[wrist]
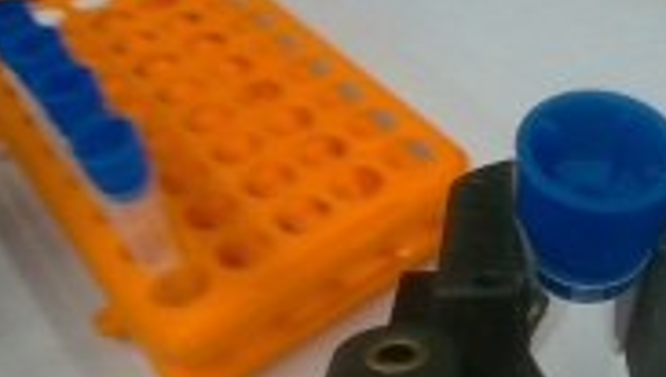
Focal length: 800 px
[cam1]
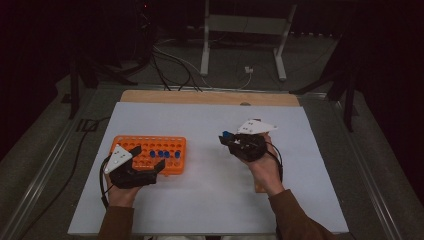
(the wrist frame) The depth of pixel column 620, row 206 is 6.3 centimeters.
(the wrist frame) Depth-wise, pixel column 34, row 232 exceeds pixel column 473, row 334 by 29.1 centimeters.
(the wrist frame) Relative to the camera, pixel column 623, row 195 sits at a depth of 6.5 centimeters.
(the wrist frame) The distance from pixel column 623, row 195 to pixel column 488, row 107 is 31.4 centimeters.
